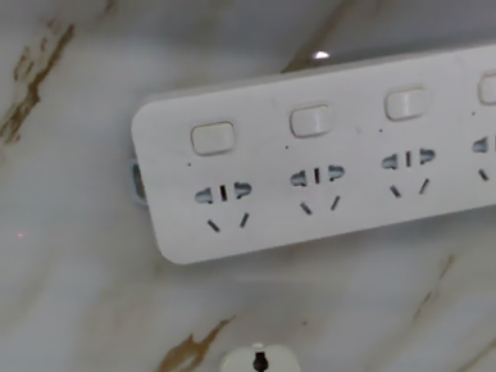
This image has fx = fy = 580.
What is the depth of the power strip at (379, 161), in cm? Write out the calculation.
True size ≈ 7.4 cm
Edge pixels: (360, 61), (391, 224)
Size in the image = √((391 - 360)² + (224 - 61)²) = 166 px
Depth = focal length × true size / size in the image = 580 × 7.4 / 166 = 25.9 cm
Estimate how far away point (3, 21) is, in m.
0.241
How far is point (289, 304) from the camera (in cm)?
30.9
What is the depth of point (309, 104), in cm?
24.5
